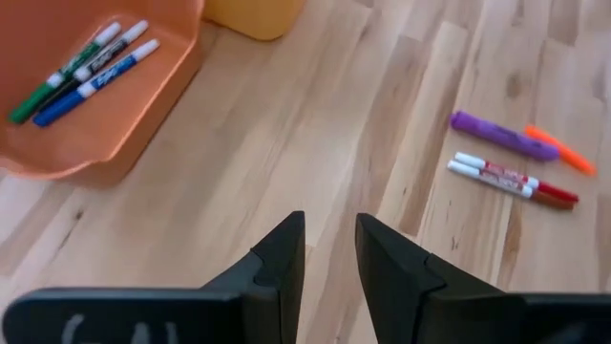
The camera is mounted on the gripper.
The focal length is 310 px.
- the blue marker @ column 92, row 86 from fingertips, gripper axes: left by 0.219 m / up by 0.035 m / forward by 0.209 m
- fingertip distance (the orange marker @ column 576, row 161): 0.375 m
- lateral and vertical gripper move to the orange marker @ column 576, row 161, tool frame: right by 0.290 m / down by 0.047 m
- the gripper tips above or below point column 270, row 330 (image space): above
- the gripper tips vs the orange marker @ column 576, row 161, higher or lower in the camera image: lower
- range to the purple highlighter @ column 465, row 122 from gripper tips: 0.286 m
